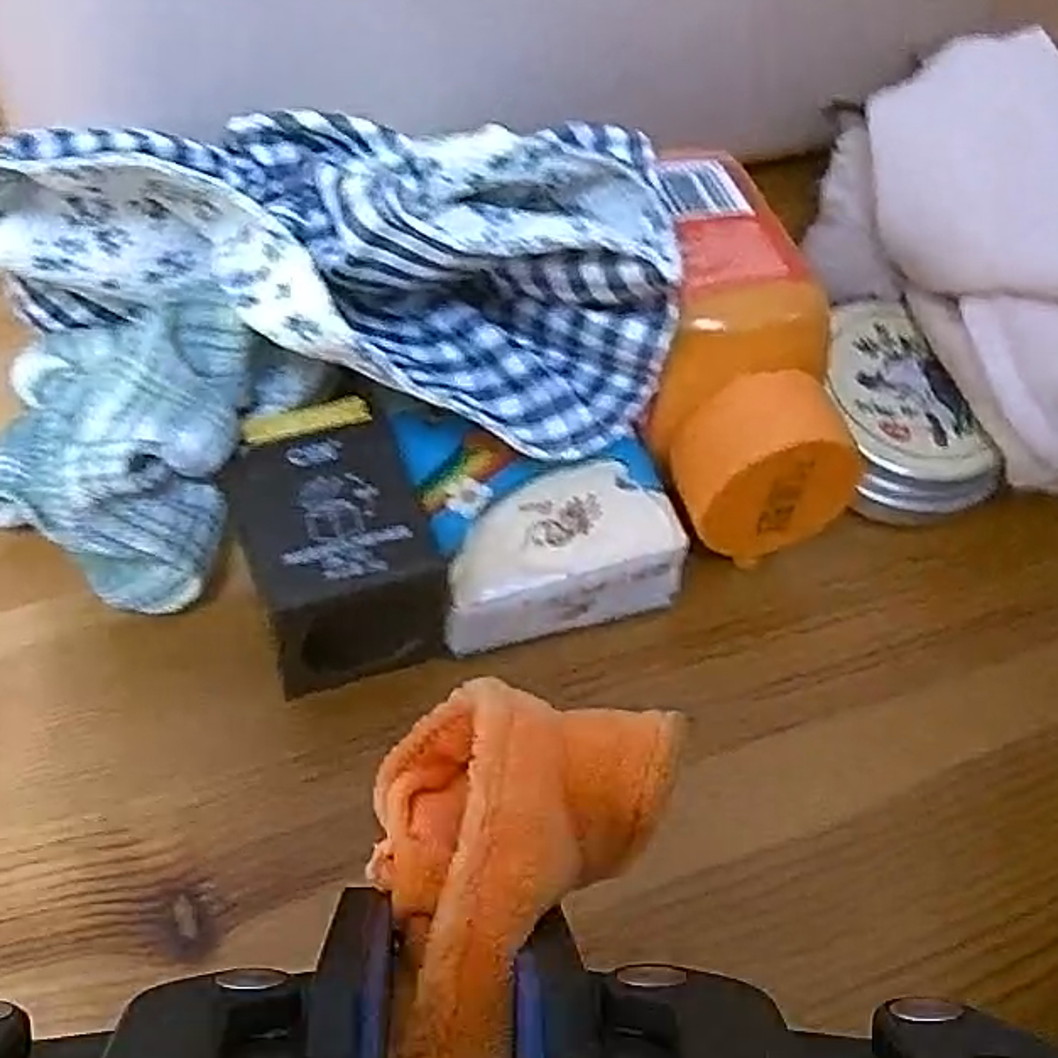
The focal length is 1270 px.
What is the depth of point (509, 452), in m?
0.258
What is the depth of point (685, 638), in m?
0.265
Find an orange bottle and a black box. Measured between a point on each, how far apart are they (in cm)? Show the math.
Orange bottle: pixel (751, 391), depth: about 24.7 cm
Black box: pixel (337, 560), depth: about 23.3 cm
Difference across the image: about 8.8 cm
Depth difference = 24.7 - 23.3 = 1.4 cm
Straight-line distance = sqrt(difference across the image^2 + depth difference^2) = sqrt(8.8^2 + 1.4^2) = 8.9 cm
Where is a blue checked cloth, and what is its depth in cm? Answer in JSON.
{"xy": [438, 256], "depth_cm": 20.6}
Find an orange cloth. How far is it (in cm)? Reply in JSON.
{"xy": [506, 849], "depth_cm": 12.0}
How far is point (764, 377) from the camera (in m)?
0.248
